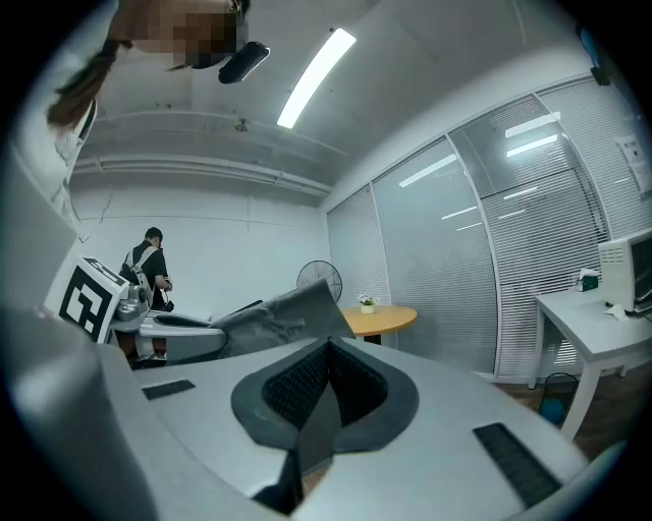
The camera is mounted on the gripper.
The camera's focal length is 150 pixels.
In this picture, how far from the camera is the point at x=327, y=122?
2.04 m
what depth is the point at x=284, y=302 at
0.20 m
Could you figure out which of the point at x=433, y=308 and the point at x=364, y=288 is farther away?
the point at x=364, y=288
